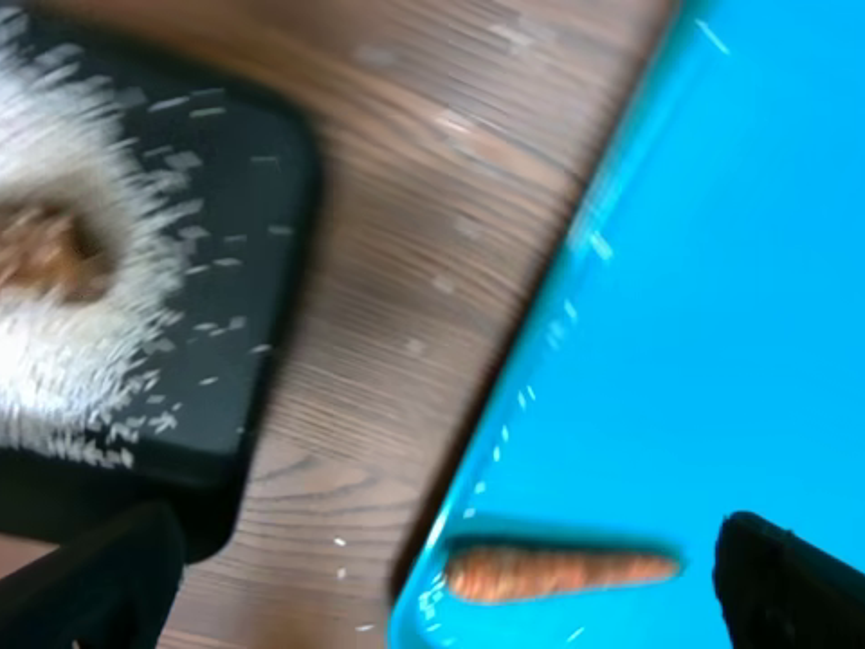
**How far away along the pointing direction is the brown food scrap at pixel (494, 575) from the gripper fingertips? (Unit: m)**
0.12 m.

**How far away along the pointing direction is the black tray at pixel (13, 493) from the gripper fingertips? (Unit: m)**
0.12 m.

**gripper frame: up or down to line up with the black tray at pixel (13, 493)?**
Down.

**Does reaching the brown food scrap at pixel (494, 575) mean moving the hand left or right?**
Right.

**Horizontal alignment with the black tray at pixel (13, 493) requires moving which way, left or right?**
Left.

